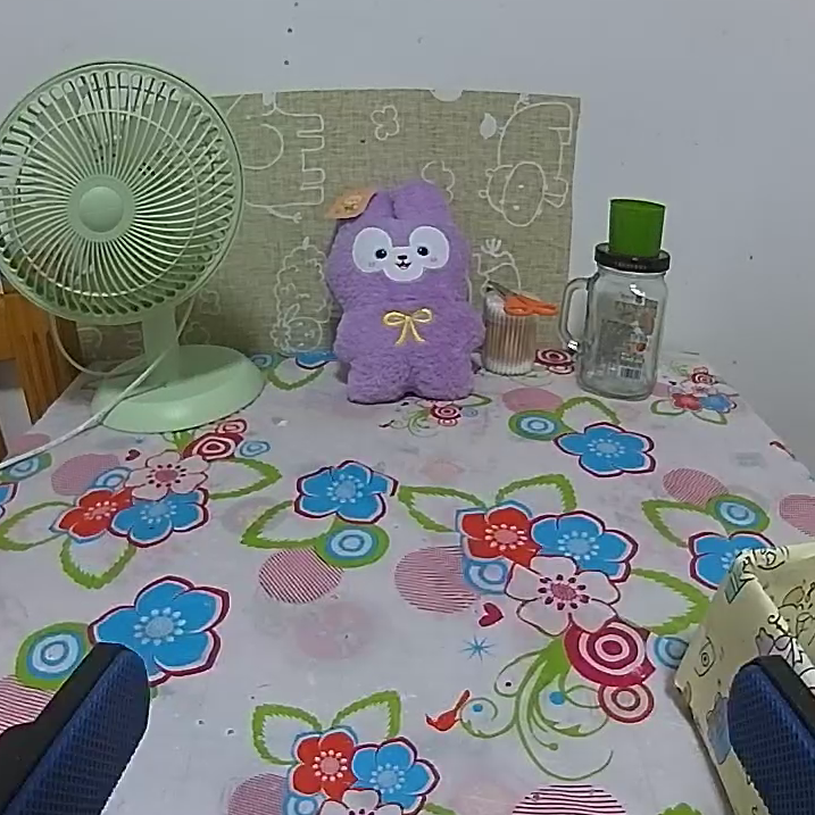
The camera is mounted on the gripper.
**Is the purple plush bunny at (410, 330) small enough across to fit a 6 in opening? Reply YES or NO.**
YES

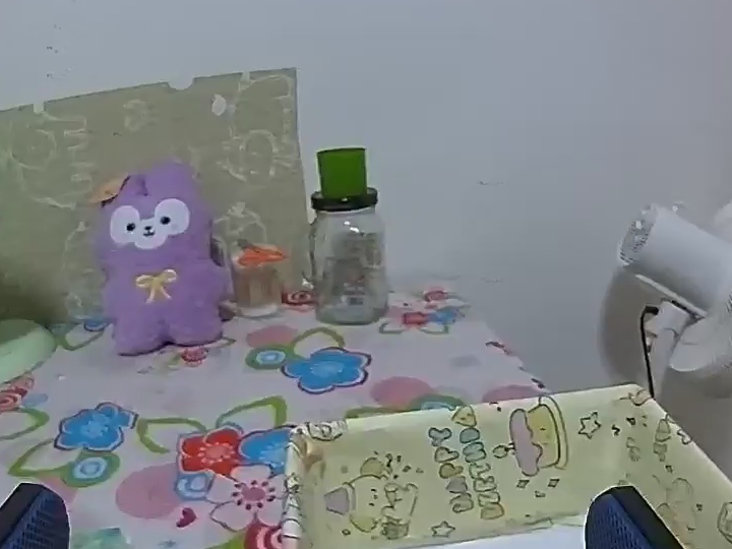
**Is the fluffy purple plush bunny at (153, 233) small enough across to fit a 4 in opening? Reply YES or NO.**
NO

